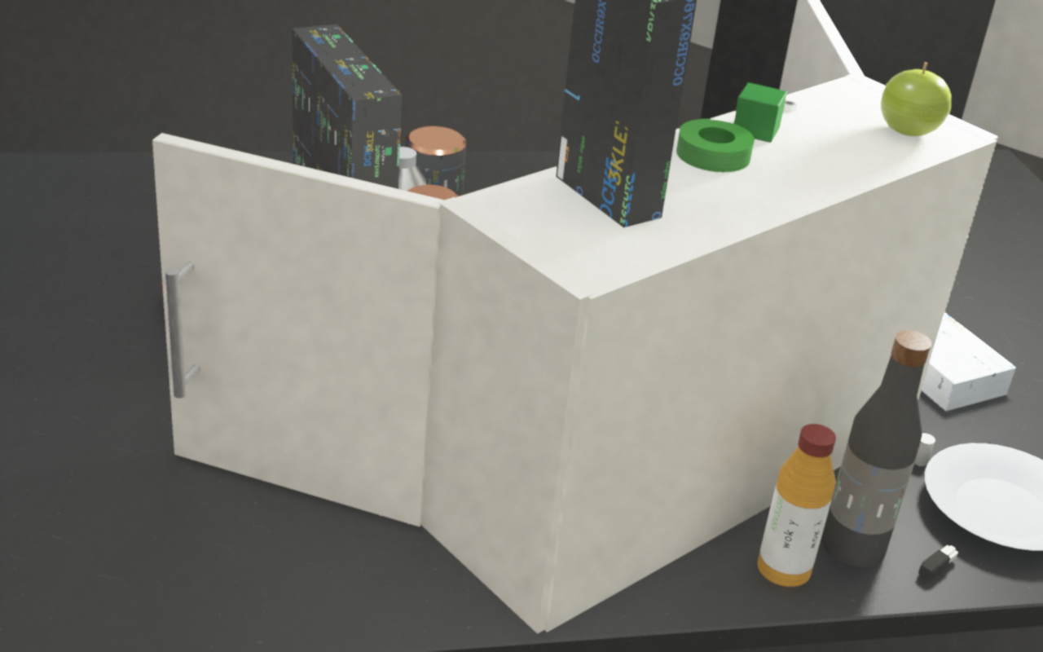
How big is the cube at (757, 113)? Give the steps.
Real span: about 4.6 cm
Edges: (753, 136), (764, 86)
Apparent span = sqrt((764 - 753)^2 + (136 - 86)^2) = 51 px
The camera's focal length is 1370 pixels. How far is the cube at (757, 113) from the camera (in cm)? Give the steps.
Depth = focal length * real span / apparent span = 1370 * 4.6 / 51 = 123.6 cm
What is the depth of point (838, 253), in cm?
116.8
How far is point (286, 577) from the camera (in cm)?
118.0
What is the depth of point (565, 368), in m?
1.005
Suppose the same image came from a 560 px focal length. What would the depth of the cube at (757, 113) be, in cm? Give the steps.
Depth = focal length * real span / apparent span = 560 * 4.6 / 51 = 50.5 cm
